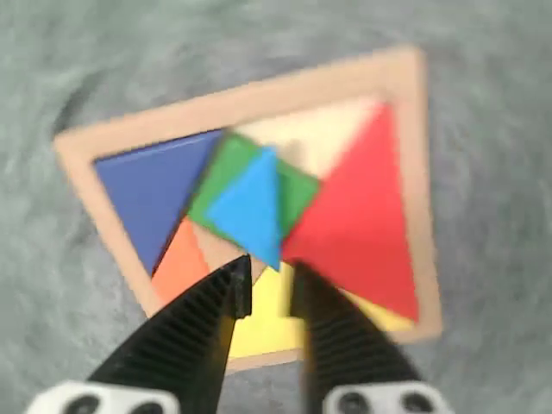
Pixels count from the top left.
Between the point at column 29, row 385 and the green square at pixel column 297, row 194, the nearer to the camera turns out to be the green square at pixel column 297, row 194.
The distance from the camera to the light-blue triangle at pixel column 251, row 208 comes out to 13.1 centimetres.
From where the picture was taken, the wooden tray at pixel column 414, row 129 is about 12.7 centimetres away.
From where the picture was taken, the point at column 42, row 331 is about 18.2 centimetres away.
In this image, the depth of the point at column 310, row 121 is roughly 13.3 centimetres.
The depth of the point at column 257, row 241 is 13.5 centimetres.
